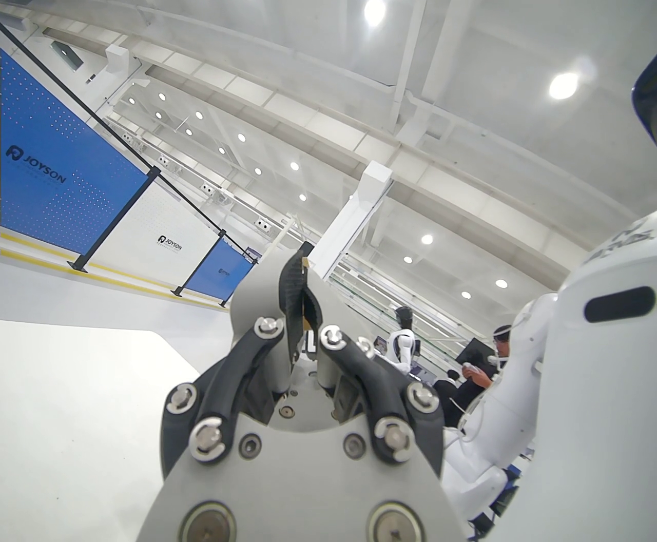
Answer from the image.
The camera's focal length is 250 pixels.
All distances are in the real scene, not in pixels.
(1) How far off is the point at (192,249) from the point at (155,262)?
Solution: 0.53m.
(2) Is the point at (218,257) at less than 5.2m from the camera? Return a boolean.
Solution: True
(3) In this photo, does the point at (244,235) lie less than 6m from the point the shot was taken from? Return a boolean.
Solution: False
(4) Can you see whether the point at (155,262) or the point at (544,234) is farther from the camera?
Solution: The point at (544,234).
